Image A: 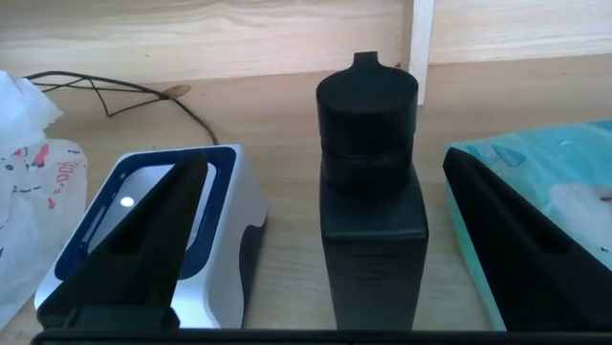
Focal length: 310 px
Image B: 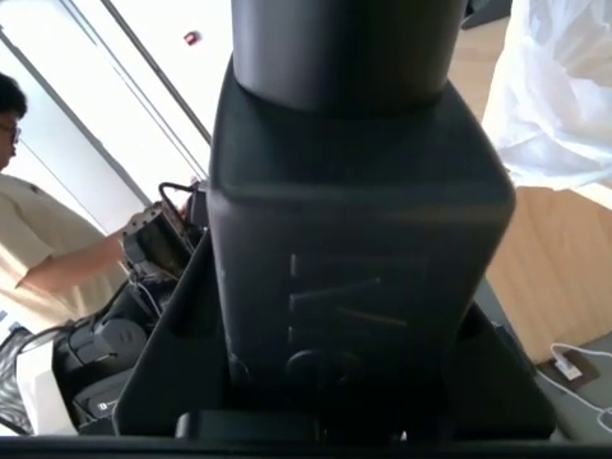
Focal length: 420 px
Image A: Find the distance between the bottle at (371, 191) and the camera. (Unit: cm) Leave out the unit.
10.3
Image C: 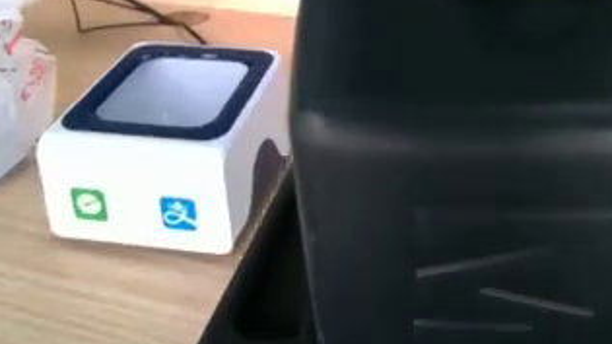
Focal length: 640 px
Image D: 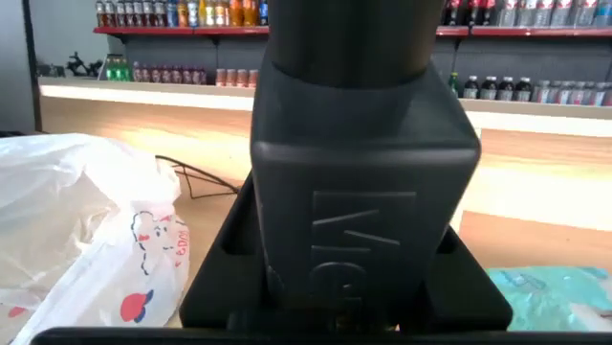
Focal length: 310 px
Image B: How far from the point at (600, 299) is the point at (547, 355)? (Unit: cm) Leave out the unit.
23.2
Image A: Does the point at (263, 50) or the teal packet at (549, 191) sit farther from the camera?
point at (263, 50)
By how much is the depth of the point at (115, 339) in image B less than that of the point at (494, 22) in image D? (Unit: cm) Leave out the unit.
99.8
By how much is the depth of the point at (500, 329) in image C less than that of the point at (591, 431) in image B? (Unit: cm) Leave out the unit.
99.6
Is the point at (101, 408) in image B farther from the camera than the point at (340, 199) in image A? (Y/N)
Y
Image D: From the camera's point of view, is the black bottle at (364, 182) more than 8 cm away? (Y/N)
N
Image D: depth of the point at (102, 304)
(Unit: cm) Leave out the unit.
24.0
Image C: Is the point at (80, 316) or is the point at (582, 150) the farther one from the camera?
point at (80, 316)
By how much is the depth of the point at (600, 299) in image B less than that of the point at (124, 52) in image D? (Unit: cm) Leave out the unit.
81.4
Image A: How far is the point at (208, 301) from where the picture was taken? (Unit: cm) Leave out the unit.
14.3
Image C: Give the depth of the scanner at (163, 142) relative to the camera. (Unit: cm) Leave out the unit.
30.5
